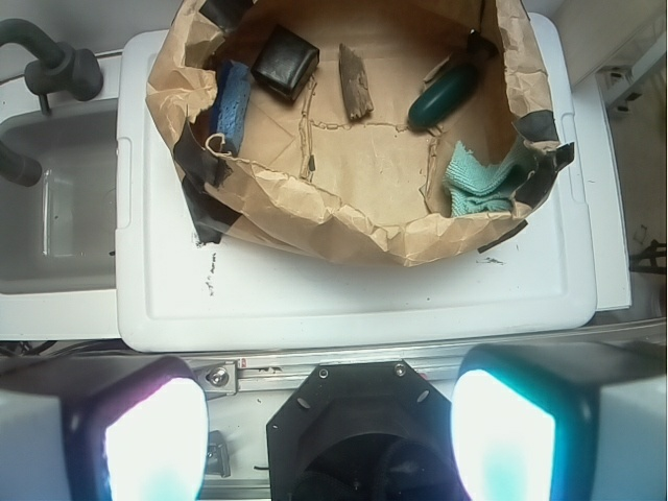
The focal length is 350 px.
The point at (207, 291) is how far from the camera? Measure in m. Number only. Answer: 0.290
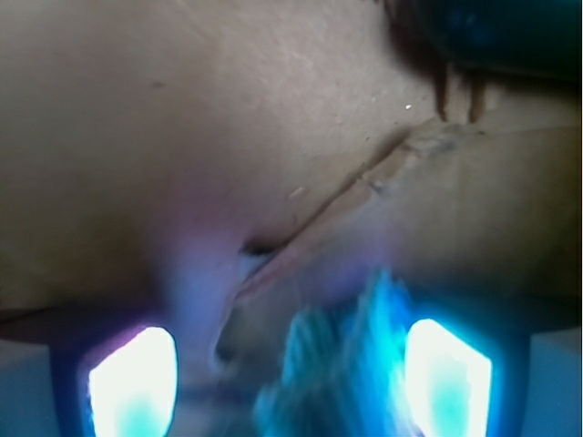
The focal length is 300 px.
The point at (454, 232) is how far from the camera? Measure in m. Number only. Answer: 0.067
